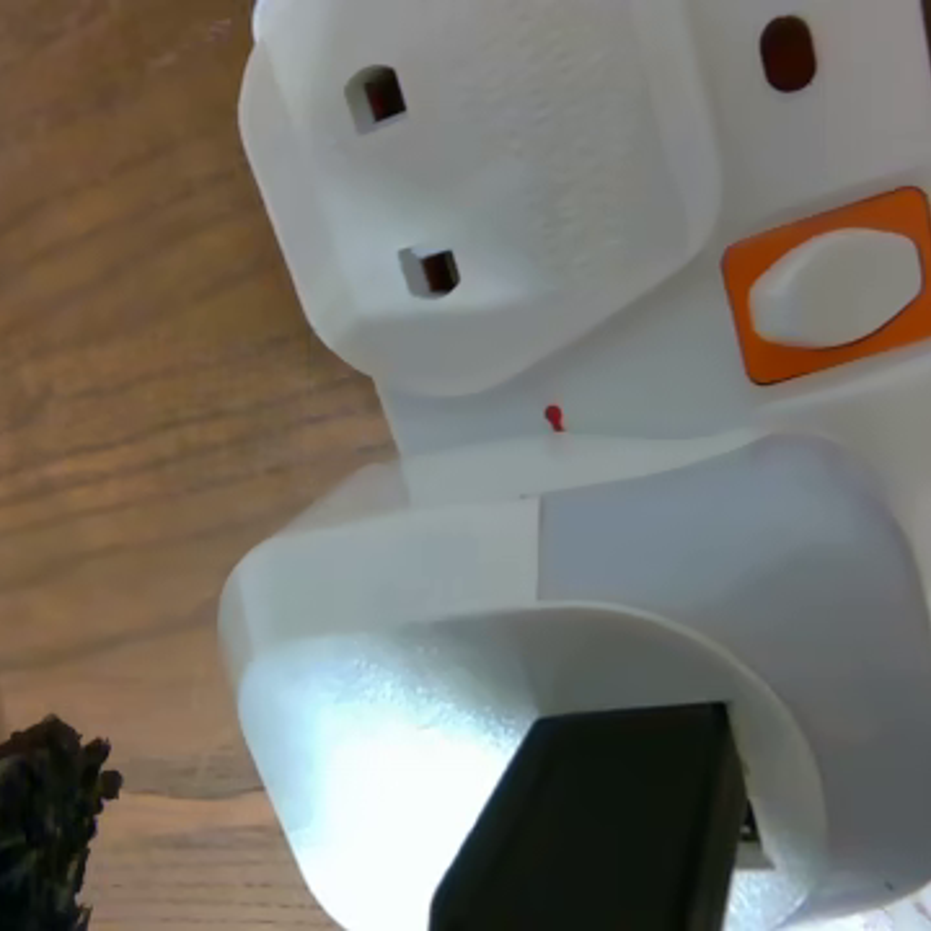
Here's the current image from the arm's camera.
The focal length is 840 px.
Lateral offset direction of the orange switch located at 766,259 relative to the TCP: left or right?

right

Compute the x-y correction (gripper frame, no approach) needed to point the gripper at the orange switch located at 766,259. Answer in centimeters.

right by 2.9, up by 5.5

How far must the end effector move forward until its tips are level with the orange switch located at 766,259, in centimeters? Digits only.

1.3

